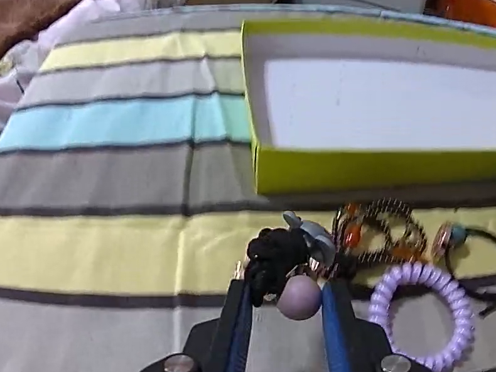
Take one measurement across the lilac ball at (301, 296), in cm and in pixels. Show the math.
True size ≈ 1.6 cm
Edges: (291, 320), (311, 276)
Apparent size = √((311 − 291)² + (320 − 276)²) = 48 px
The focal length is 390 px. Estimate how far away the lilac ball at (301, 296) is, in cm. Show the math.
Depth = focal length × true size / apparent size = 390 × 1.6 / 48 = 13.0 cm
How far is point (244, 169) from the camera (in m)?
0.22
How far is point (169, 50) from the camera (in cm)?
30.8
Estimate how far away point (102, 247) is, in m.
0.18
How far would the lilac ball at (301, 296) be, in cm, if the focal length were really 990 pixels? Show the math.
Depth = focal length × true size / apparent size = 990 × 1.6 / 48 = 33.0 cm
